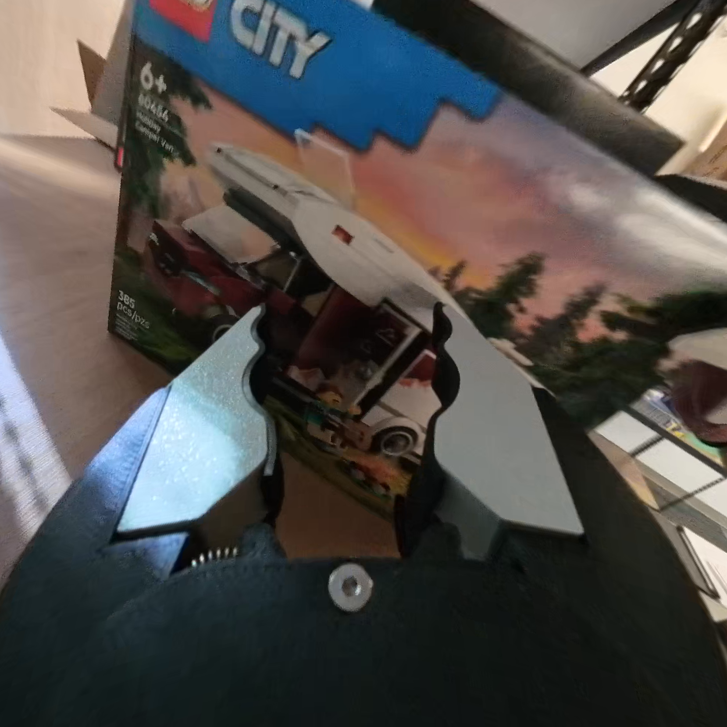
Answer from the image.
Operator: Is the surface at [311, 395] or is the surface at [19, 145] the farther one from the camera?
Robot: the surface at [19, 145]
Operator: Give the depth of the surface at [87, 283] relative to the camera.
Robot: roughly 25.6 cm
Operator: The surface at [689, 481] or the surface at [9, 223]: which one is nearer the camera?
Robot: the surface at [9, 223]
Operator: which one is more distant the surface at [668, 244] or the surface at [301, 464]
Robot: the surface at [301, 464]
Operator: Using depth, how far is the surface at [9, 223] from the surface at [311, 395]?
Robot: roughly 27.7 cm
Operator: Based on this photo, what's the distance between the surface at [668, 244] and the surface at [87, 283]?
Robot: roughly 34.0 cm
